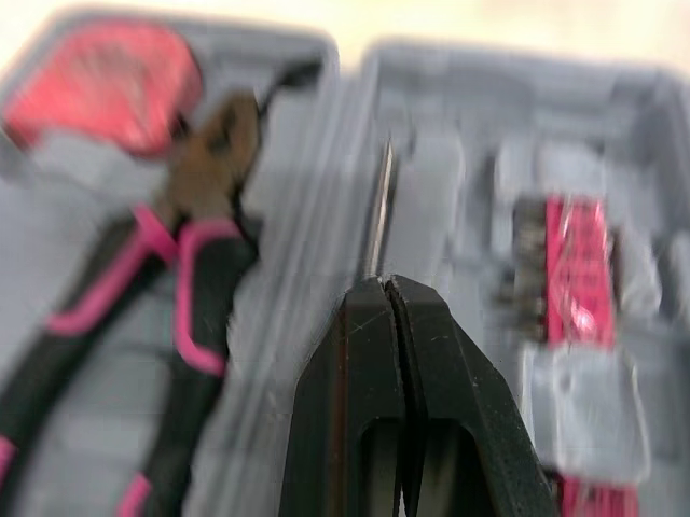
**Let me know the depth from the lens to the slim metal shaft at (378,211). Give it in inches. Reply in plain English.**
The image puts the slim metal shaft at (378,211) at a depth of 5.2 in.

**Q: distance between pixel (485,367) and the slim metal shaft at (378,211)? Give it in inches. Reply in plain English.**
The direct distance between pixel (485,367) and the slim metal shaft at (378,211) works out to 2.9 in.

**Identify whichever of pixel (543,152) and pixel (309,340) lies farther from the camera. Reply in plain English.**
Out of pixel (543,152) and pixel (309,340), the one further from the camera is pixel (543,152).

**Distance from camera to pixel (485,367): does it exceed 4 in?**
No

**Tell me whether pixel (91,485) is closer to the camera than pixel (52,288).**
Yes

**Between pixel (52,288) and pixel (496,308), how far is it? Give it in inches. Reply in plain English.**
From pixel (496,308) to pixel (52,288) it is 5.2 in.

